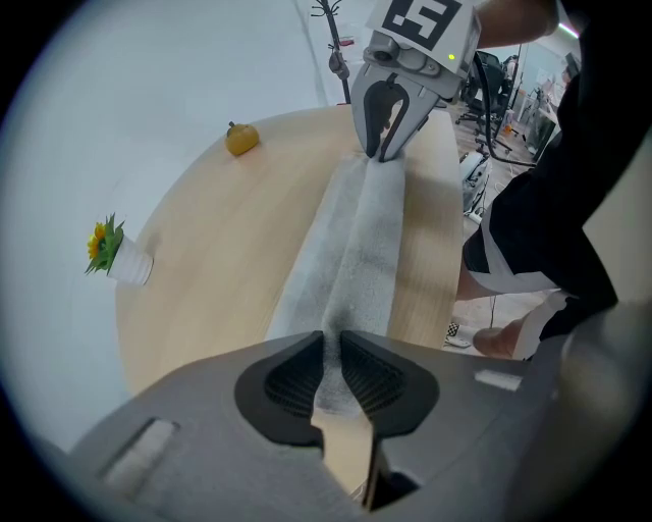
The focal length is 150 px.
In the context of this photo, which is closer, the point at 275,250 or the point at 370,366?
the point at 370,366

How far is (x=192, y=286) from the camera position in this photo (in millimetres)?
188

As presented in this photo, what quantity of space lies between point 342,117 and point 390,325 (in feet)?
1.522

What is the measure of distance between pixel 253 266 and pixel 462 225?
0.248 m

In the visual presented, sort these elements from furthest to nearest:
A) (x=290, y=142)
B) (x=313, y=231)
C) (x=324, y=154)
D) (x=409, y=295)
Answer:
(x=290, y=142) → (x=324, y=154) → (x=313, y=231) → (x=409, y=295)

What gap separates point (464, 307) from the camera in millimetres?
672

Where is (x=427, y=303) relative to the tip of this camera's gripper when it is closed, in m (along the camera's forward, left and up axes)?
(0.009, -0.080, 0.013)

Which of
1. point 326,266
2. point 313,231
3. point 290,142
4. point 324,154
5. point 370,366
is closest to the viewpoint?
point 370,366

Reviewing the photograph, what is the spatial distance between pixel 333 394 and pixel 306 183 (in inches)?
10.13

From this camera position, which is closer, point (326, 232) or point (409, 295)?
point (409, 295)

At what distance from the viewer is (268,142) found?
33.8 cm

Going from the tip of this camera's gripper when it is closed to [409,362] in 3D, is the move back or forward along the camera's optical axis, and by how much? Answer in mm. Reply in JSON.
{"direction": "back", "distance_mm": 52}

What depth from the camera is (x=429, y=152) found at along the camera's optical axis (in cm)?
19.6

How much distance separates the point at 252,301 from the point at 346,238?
124 mm

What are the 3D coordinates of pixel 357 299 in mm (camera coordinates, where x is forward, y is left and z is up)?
(128, -25, -36)

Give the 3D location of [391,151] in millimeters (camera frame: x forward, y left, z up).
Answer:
(158, -77, 130)

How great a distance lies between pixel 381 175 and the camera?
16.7 centimetres

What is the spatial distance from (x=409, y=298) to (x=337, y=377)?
3.59 inches

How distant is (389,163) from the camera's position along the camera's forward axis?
17.1 centimetres

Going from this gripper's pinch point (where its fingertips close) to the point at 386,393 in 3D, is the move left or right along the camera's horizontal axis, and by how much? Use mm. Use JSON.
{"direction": "right", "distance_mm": 21}

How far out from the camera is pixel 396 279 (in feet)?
0.441

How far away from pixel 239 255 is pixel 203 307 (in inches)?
3.50

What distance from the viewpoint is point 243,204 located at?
234 mm

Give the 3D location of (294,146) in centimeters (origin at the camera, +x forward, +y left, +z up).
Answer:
(28.5, 7.2, 24.1)

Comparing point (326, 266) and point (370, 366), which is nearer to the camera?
point (370, 366)

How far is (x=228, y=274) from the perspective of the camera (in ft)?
0.588

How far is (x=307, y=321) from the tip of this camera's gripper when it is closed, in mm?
40
